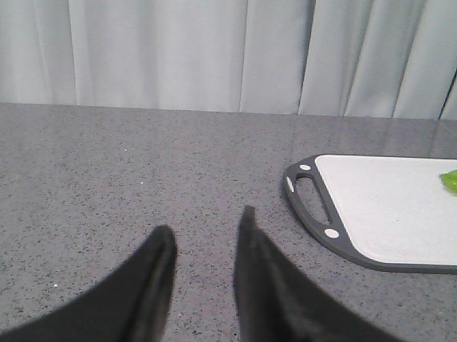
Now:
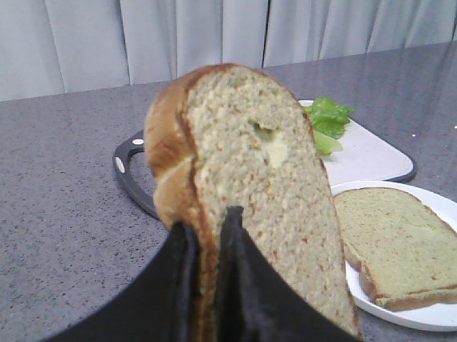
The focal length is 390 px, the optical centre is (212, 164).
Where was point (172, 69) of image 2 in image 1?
[341, 107]
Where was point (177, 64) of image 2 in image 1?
[347, 104]
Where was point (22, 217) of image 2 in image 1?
[201, 209]
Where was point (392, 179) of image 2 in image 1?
out of view
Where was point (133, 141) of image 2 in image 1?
[300, 166]
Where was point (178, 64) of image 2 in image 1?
[348, 103]
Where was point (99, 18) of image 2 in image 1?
[287, 51]
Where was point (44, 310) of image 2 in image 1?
[217, 293]
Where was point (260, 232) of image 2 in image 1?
out of view
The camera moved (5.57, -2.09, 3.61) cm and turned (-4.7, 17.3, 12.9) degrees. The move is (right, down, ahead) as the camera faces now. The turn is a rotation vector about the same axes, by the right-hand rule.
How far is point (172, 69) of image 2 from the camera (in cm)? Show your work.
Same point in image 1: (341, 107)
Lens distortion: small
Corrected for the turn = (341, 107) rotated by (4.7, -17.3, -12.9) degrees = (202, 64)
Disparity in x = 202 − 172 = 30 px
Pixels from centre = 202 − 212 = -10 px
Depth = (focal length × move right − pixels from centre × move ahead) / disparity = (390 × 5.57 − (-10) × 3.61) / 30 = (2172.3 − (-36.1)) / 30 = 2208.4 / 30 = 73.6 cm
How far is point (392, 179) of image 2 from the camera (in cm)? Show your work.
Same point in image 1: out of view, so can't triangulate
Depth ≈ 46.3 cm
